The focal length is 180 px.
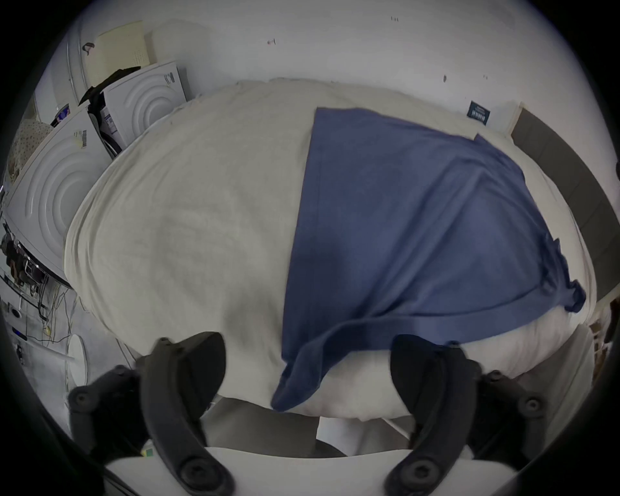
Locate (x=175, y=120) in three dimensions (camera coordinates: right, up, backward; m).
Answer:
(-0.490, 0.467, -0.436)

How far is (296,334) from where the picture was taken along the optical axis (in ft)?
0.451

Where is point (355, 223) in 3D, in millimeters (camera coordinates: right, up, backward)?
(46, 26, -185)

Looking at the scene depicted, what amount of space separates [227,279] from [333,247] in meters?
0.106

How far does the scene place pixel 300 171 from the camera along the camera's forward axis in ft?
0.746

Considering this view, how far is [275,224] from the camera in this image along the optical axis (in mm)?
188

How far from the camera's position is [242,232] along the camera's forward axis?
0.604 feet

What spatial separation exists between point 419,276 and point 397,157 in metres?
0.197

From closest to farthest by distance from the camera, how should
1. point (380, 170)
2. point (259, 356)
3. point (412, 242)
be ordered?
point (259, 356)
point (412, 242)
point (380, 170)

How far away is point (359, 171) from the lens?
225mm

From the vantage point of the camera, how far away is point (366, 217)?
0.188 meters

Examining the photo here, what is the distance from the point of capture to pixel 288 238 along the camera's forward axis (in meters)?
0.180

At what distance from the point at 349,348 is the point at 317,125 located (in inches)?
13.83

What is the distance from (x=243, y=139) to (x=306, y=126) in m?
0.119

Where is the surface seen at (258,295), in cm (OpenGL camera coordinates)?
(-4.6, -4.1, -15.4)

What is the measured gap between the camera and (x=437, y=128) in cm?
34.4

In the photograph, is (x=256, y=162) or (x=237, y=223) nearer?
(x=237, y=223)

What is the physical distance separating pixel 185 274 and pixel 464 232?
325 mm

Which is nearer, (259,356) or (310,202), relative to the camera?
(259,356)

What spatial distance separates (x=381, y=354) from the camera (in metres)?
0.138

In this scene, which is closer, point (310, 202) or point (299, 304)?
point (299, 304)

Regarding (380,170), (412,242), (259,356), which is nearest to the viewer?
(259,356)
